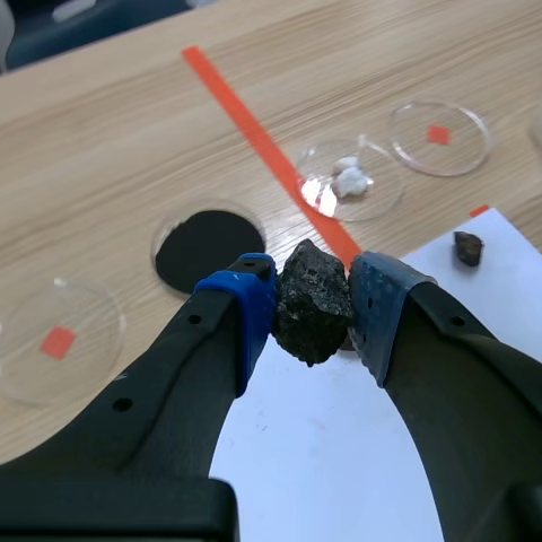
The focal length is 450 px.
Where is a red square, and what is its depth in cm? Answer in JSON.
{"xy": [57, 340], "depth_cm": 31.0}
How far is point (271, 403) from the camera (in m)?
0.29
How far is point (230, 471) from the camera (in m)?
0.27
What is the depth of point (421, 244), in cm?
34.5
